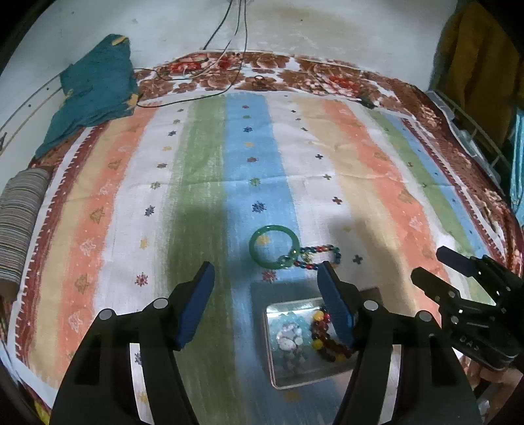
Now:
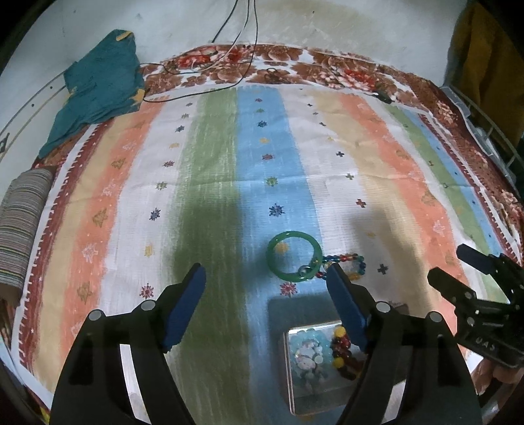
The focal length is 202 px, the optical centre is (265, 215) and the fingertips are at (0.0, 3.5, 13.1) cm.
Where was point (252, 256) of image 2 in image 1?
[237, 247]
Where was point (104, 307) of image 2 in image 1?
[102, 297]
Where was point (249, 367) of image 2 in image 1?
[234, 348]
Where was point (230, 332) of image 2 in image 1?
[217, 315]
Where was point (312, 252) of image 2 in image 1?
[291, 244]
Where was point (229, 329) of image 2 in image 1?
[216, 312]
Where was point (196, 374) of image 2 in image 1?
[185, 355]
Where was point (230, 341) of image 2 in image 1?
[216, 323]
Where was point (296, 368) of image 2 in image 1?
[278, 349]
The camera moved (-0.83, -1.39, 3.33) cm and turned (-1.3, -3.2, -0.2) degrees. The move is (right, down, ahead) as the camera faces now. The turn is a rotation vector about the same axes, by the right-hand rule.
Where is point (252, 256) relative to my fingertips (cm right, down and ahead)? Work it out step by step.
Match in image 1: (237, 247)
Lens distortion: small
Corrected for the turn = (237, 247) rotated by (1.3, 3.2, 0.2) degrees = (248, 242)
Disparity in y = 242 - 256 = -14 px
Pixels from centre = 242 - 215 = 27 px
Depth = (focal length * move down - pixels from centre * move ahead) / disparity = (202 * (-1.39) - 27 * 3.33) / (-14) = (-280.78 - 89.91) / (-14) = -370.69 / (-14) = 26.5 cm
Right of the camera = (x - centre x) * depth / focal length = (252 - 265) * 26.5 / 202 = -1.7 cm
Down from the camera = (y - centre y) * depth / focal length = (256 - 215) * 26.5 / 202 = 5.4 cm
From the fingertips = (right, down, depth) - fingertips = (-1.7, 5.4, 26.5) - (0.0, 3.5, 13.1) = (-1.7, 1.9, 13.4) cm
Would closing now pinch that exact spot? no
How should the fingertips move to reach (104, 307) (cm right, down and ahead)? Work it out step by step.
Match in image 1: (102, 297)
Lens distortion: too large to triangulate
Depth: about 19.3 cm
Right of the camera: about -22.6 cm
Down from the camera: about 12.9 cm
From the fingertips = (right, down, depth) - fingertips = (-22.6, 12.9, 19.3) - (0.0, 3.5, 13.1) = (-22.6, 9.4, 6.2) cm
Would closing now pinch that exact spot? no
